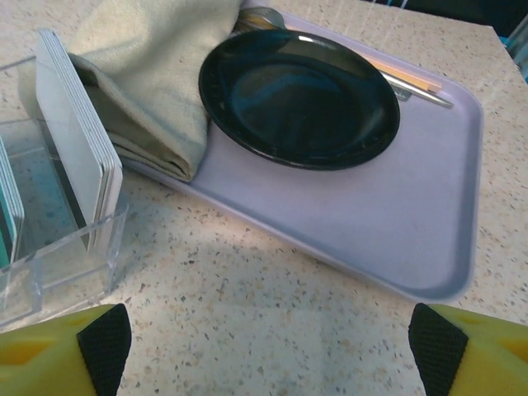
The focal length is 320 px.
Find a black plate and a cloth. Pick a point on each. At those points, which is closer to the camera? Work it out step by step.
Black plate: at (292, 95), depth ~ 25.0 cm
Cloth: at (138, 53), depth ~ 21.2 cm
Compare the depths: 21.2 < 25.0
Answer: cloth
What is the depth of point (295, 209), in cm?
20.5
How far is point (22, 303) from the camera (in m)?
0.126
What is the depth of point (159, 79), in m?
0.223
